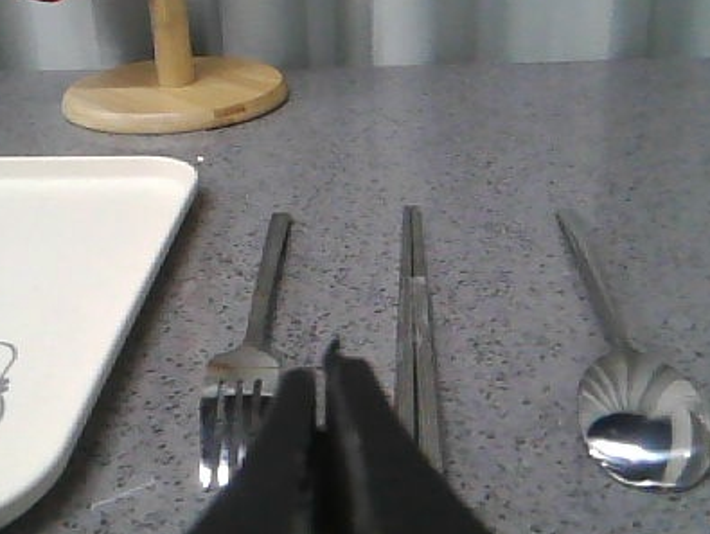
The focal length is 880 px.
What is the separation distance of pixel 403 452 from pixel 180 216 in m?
0.314

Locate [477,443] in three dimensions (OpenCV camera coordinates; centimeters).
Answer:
(3.6, 5.2, 27.1)

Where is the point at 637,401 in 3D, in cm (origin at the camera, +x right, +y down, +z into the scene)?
(8.4, 3.9, 27.4)

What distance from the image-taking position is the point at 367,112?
21.78 inches

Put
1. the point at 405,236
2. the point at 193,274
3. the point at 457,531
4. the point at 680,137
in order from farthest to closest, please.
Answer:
1. the point at 680,137
2. the point at 405,236
3. the point at 193,274
4. the point at 457,531

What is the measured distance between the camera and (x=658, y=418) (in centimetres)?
26.5

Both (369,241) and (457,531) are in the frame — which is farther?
(369,241)

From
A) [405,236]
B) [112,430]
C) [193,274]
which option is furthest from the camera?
[405,236]

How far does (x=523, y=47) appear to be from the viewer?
0.653 meters

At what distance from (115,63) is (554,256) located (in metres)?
0.429

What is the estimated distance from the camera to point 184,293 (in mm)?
352

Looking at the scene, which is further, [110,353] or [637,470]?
[110,353]

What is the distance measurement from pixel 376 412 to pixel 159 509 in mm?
165

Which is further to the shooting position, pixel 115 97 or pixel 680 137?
pixel 115 97

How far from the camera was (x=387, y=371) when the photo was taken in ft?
0.993

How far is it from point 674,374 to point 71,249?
24.9 cm

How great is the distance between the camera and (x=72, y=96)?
0.559m

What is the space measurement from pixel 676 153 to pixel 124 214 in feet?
0.948

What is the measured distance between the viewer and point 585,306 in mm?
340

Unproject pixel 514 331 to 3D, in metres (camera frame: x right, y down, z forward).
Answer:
(0.057, 0.023, 0.325)

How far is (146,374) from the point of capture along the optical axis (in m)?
0.303

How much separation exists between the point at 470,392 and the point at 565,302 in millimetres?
71

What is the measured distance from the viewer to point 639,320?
330 millimetres
